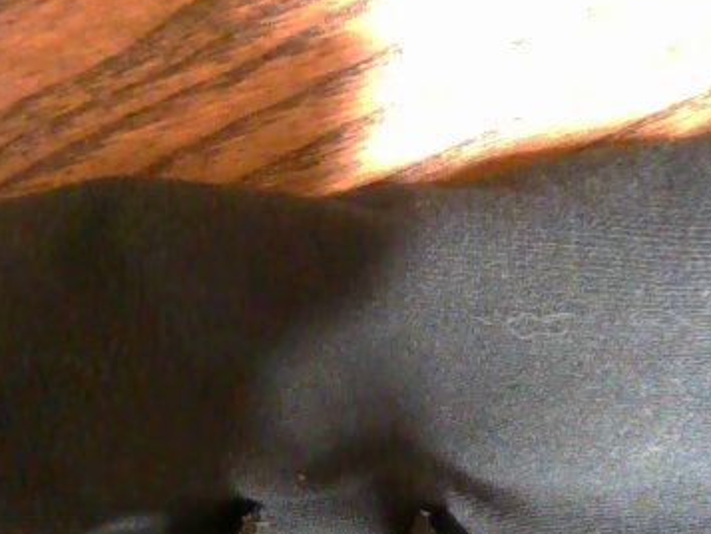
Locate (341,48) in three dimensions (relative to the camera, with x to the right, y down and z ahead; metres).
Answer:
(-0.002, -0.027, 0.082)

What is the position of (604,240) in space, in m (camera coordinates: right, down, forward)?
(0.033, -0.003, 0.087)

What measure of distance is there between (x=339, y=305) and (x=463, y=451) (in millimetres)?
29

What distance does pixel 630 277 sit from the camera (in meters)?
0.088

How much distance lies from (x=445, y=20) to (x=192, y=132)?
0.035 m

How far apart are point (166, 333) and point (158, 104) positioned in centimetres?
2.9

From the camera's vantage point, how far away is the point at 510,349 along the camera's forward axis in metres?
0.089

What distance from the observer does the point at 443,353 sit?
0.089 metres

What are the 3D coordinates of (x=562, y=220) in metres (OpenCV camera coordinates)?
(0.027, -0.006, 0.087)

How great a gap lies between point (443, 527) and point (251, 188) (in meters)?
0.051

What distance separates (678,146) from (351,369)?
54mm

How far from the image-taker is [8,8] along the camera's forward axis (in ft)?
0.242

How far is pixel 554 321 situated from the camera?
3.51 inches

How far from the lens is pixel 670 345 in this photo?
0.091 m

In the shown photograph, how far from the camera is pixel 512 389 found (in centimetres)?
9.1

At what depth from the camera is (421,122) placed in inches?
3.45

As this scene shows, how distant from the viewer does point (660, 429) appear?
0.311ft

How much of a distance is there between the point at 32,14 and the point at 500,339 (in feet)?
0.231
